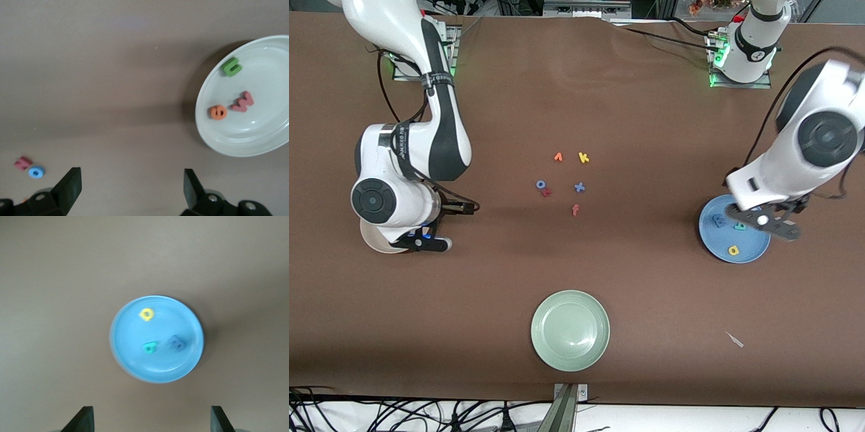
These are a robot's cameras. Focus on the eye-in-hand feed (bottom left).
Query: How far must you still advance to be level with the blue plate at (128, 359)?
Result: Approximately 288 mm.
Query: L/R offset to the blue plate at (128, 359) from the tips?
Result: It's 75 mm left.
